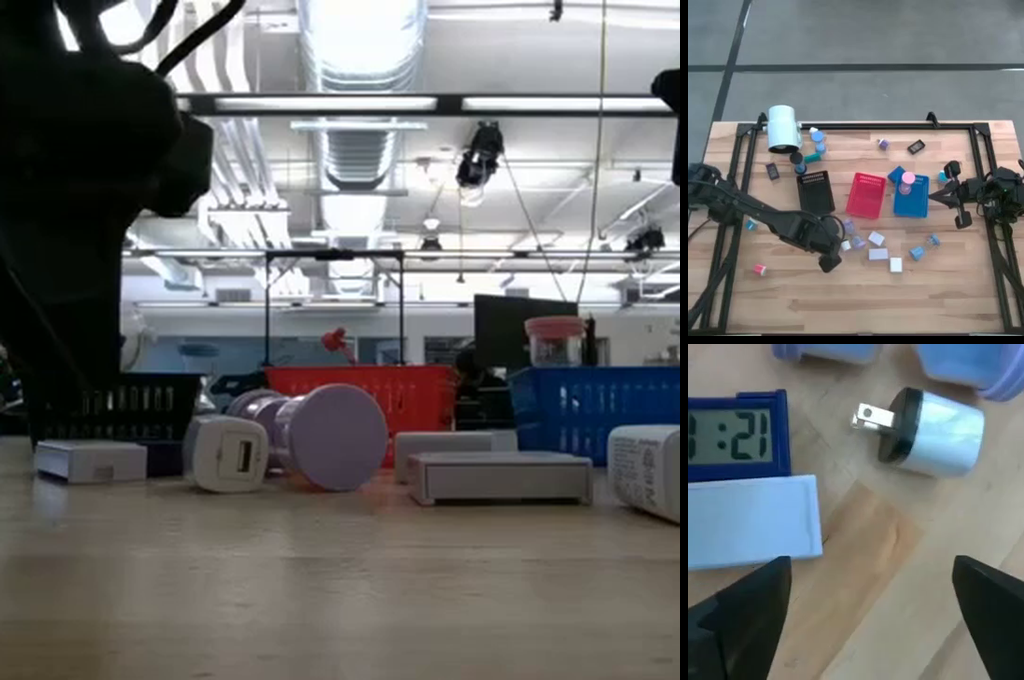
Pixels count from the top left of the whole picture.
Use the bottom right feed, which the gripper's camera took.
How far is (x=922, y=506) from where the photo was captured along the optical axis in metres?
0.148

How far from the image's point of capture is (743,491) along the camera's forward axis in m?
0.118

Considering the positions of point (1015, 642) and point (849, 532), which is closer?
point (1015, 642)

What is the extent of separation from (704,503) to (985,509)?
0.426 feet

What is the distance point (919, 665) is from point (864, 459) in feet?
0.355

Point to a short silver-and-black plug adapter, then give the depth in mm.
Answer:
[928, 430], 116 mm

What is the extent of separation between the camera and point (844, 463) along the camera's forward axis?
0.140 m

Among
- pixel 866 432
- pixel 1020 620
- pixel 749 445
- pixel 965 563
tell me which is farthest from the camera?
pixel 866 432

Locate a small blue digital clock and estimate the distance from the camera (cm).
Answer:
(706, 434), 11.6 cm

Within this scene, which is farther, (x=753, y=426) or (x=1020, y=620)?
(x=753, y=426)

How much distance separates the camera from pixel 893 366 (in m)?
0.139

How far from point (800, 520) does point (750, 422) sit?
0.043 m

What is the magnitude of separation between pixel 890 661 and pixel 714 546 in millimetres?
102

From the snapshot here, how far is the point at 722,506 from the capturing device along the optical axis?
0.117m

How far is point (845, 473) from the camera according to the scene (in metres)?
0.140

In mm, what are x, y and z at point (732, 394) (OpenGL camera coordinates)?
(-54, 51, -129)

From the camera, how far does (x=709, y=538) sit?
11.7 cm

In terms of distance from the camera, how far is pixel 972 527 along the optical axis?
0.503ft

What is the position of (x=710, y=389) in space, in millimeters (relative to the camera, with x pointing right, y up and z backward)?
(-63, 53, -128)

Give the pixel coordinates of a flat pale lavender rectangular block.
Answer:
(743, 521)
